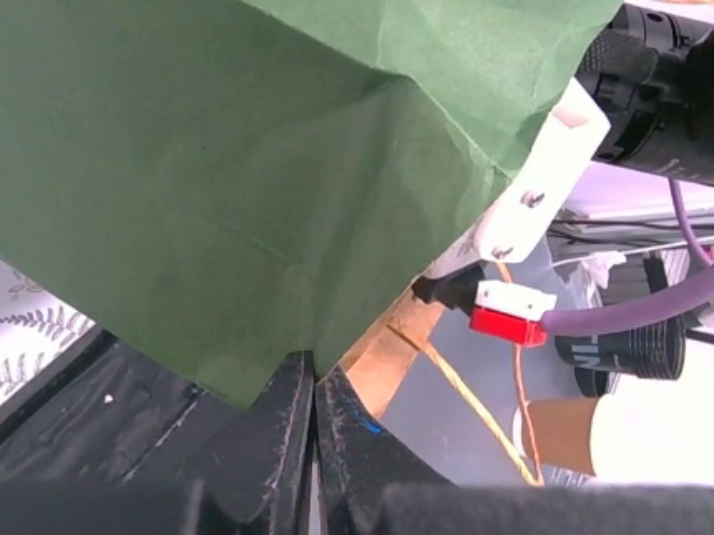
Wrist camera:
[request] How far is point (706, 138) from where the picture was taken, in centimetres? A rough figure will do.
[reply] Approx. 22cm
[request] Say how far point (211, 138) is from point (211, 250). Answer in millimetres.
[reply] Approx. 24mm
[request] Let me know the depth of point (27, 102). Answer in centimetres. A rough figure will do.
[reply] Approx. 14cm
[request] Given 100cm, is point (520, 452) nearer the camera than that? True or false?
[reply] True
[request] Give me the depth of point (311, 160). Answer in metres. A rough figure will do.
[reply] Approx. 0.12m
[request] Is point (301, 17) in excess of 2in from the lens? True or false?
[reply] True
